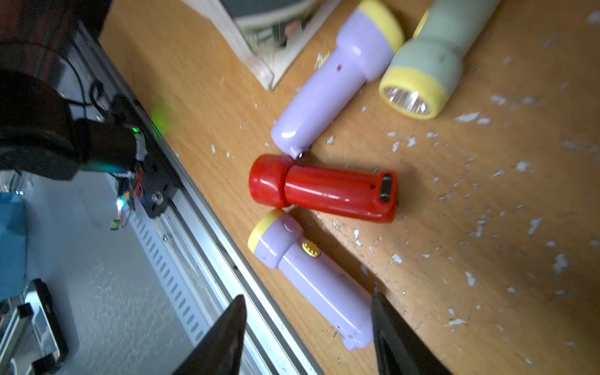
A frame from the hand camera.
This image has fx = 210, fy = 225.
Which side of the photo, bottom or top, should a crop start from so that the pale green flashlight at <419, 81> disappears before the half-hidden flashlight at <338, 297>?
top
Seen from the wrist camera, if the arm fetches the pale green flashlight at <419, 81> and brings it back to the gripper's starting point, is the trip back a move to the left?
yes
